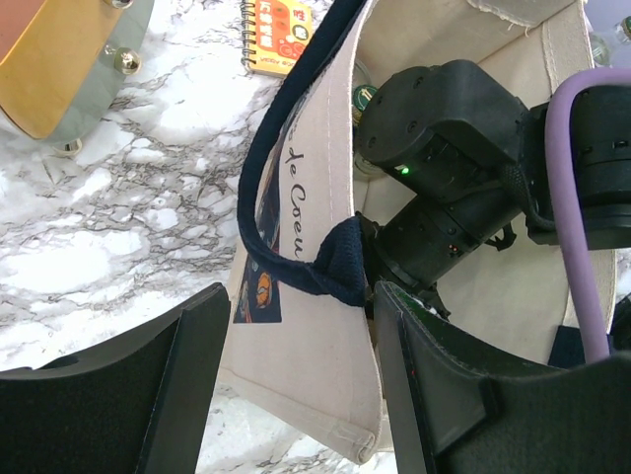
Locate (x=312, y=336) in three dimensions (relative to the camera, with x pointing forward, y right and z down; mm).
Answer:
(186, -3, 45)

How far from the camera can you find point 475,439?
5.9 cm

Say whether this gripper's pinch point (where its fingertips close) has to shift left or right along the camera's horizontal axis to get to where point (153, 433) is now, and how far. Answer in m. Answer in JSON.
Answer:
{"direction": "left", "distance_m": 0.027}

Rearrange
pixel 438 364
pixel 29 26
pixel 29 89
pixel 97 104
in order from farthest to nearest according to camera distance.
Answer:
pixel 97 104
pixel 29 89
pixel 29 26
pixel 438 364

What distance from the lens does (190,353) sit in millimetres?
102

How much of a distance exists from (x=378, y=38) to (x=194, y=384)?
32.6 centimetres

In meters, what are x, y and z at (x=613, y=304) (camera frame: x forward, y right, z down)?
(0.237, 0.182, 0.039)

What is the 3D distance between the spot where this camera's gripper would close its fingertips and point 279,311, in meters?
0.073

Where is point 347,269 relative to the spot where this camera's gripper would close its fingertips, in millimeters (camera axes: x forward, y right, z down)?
(8, 19, -8)

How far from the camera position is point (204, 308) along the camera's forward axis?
116 millimetres

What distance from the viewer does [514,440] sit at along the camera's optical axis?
51 mm

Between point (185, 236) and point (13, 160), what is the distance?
165 mm

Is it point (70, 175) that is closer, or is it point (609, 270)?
point (609, 270)

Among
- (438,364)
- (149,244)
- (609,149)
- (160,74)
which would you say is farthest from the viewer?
(160,74)

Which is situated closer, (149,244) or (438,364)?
(438,364)

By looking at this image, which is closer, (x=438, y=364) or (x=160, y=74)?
(x=438, y=364)

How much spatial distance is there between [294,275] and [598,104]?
17.7 centimetres

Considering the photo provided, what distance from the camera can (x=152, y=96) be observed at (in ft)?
1.317

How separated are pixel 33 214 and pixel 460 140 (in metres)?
0.363

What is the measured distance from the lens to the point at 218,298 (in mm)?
130

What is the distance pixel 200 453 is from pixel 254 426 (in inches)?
2.11

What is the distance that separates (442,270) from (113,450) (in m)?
0.241

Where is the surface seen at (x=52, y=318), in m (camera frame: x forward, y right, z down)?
(0.335, -0.233, 0.067)

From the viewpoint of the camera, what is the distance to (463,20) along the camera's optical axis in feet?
0.931

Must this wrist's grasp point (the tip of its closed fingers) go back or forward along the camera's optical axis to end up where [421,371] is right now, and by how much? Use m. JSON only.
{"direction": "back", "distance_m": 0.067}

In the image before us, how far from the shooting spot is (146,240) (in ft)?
1.225

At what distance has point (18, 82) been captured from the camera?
0.729 ft
